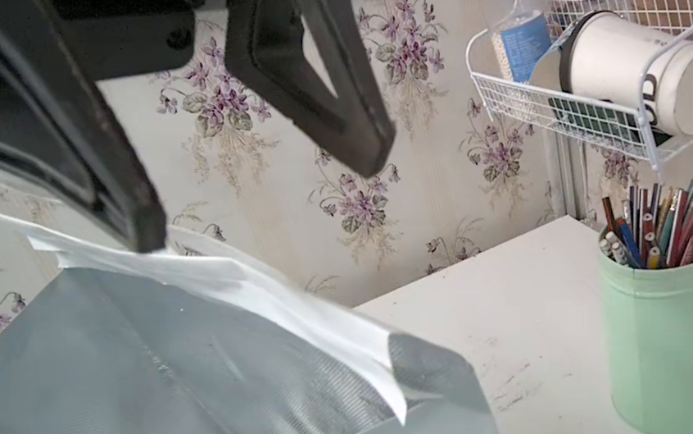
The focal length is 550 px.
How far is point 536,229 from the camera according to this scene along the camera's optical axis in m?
0.793

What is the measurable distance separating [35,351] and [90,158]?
226mm

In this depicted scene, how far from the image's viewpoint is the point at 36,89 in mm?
120

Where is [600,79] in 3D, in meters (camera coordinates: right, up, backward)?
(0.203, 0.106, -0.419)

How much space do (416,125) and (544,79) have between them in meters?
0.285

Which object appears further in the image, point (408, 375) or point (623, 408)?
point (623, 408)

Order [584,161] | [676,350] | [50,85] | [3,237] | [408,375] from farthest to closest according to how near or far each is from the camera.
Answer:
[584,161] > [3,237] > [676,350] > [408,375] > [50,85]

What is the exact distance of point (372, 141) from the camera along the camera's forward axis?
0.511 ft

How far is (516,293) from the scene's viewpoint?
26.07 inches

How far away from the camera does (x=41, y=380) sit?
12.30 inches

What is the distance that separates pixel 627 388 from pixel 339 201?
1.523 feet

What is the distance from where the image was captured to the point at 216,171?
749 mm

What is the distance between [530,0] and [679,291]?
12.51 inches

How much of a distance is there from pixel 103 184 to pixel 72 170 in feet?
0.035

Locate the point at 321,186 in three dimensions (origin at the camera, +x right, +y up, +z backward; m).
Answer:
(-0.024, 0.035, -0.776)

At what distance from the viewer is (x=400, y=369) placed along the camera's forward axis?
0.537 ft

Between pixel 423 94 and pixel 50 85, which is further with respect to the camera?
pixel 423 94

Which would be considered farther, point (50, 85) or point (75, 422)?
point (75, 422)

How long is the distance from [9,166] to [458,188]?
2.308 feet

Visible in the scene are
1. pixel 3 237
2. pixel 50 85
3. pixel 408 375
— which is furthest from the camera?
pixel 3 237

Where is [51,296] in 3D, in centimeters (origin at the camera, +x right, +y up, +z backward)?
(-13.6, -3.9, -32.2)

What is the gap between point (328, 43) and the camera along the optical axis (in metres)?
0.155

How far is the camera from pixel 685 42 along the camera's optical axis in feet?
1.211
